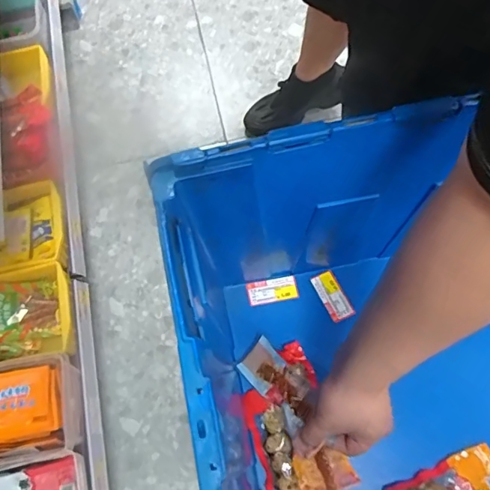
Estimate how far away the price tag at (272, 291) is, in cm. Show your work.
Endpoints: (247, 295), (297, 286)
Physical size ≈ 6.7 cm
Size in pixels = √((297 - 247)² + (295 - 286)²) = 51 px
Focal length ≈ 480 px
Distance = focal length × physical size / size in pixels = 480 × 6.7 / 51 = 63.1 cm
